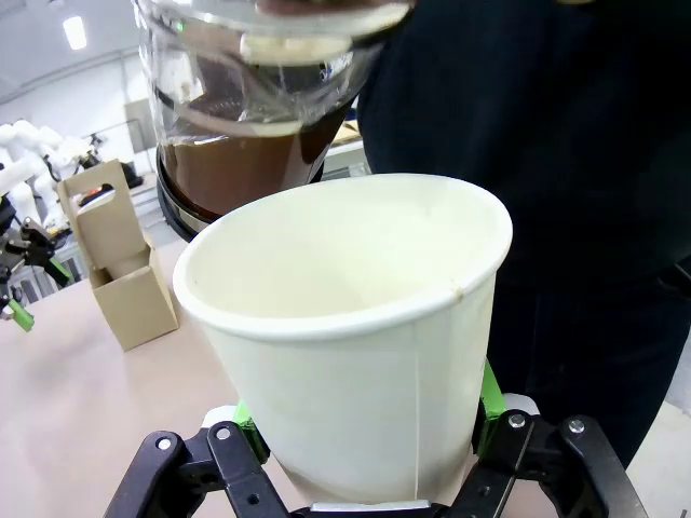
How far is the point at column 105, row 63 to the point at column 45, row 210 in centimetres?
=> 393 centimetres.
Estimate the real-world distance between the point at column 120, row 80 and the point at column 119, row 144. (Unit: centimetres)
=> 103 centimetres.
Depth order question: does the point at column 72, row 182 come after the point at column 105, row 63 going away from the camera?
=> No.
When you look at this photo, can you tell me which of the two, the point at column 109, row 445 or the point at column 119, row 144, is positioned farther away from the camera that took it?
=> The point at column 119, row 144.
